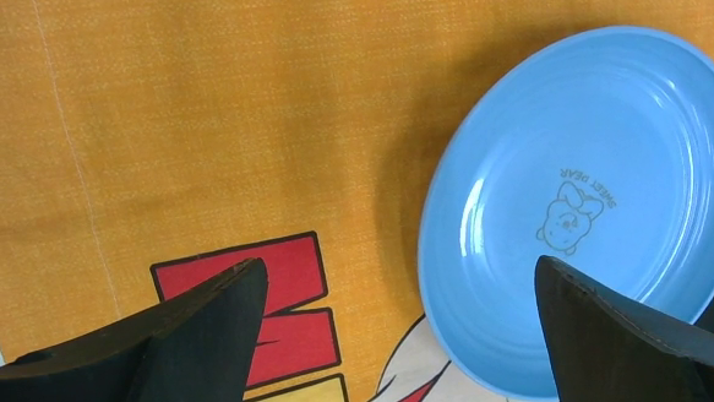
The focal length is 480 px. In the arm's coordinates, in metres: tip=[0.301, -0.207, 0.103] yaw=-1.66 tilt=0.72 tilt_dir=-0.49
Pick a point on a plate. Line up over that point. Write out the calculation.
Plate: pixel (603, 159)
Spot straight below the gripper: (343, 212)
Gap right in the picture ≈ 0.142 m
Gap up in the picture ≈ 0.020 m
Picture right, in the arm's axes = (cos(yaw), sin(yaw)) = (cos(-1.66), sin(-1.66)) = (-0.089, -0.996)
Picture up, in the arm's axes = (-sin(yaw), cos(yaw)) = (0.996, -0.089)
Move = gap right × picture right + gap up × picture up = 0.142 × (-0.089, -0.996) + 0.020 × (0.996, -0.089) = (0.007, -0.143) m
Target = tip + move = (0.301, -0.207) + (0.007, -0.143) = (0.308, -0.350) m
Distance to move = √(0.007² + (-0.143)²) = 0.143 m
Lined up already (within 0.02 m)? 0.143 ≥ 0.02, so no
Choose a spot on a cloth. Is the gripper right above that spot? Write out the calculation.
Cloth: pixel (224, 82)
Spot straight below the gripper: (343, 212)
Gap right in the picture ≈ -0.049 m
Gap up in the picture ≈ 0.060 m
Picture right, in the arm's axes = (cos(yaw), sin(yaw)) = (cos(-1.66), sin(-1.66)) = (-0.089, -0.996)
Picture up, in the arm's axes = (-sin(yaw), cos(yaw)) = (0.996, -0.089)
Move = gap right × picture right + gap up × picture up = -0.049 × (-0.089, -0.996) + 0.060 × (0.996, -0.089) = (0.064, 0.043) m
Target = tip + move = (0.301, -0.207) + (0.064, 0.043) = (0.365, -0.164) m
Distance to move = √(0.064² + 0.043²) = 0.077 m
Lined up (within 0.02 m)? 0.077 ≥ 0.02, so no
